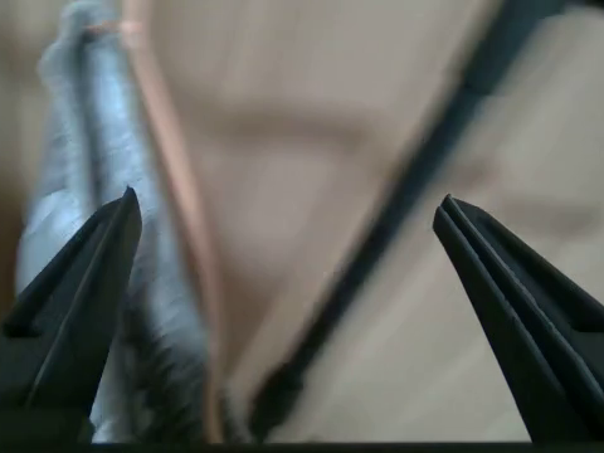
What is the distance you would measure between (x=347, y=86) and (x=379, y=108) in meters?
0.048

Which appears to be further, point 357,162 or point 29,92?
point 357,162

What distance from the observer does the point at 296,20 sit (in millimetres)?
350

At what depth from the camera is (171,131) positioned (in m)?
0.398

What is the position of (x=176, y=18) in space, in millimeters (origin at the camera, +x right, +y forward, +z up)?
(-104, 327, 173)

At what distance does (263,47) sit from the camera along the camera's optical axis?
359mm

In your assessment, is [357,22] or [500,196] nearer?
[357,22]

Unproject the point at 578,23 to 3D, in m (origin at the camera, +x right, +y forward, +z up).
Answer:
(0.267, 0.419, 0.198)

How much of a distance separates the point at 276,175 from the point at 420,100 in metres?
0.172

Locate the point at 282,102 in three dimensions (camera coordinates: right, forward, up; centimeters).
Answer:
(-2.0, 40.0, 12.2)

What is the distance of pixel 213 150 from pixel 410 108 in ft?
0.702

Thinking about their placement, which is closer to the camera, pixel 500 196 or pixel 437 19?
pixel 437 19

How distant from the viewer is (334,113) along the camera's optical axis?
422 mm

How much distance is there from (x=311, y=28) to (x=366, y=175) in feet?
0.625

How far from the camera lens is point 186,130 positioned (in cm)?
40.0

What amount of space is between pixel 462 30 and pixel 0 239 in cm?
53.7

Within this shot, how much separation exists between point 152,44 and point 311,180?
0.728ft

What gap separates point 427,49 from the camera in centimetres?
40.1

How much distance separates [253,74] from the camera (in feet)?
1.230

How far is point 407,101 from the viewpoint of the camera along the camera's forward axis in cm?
43.6

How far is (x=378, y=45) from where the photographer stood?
1.257ft
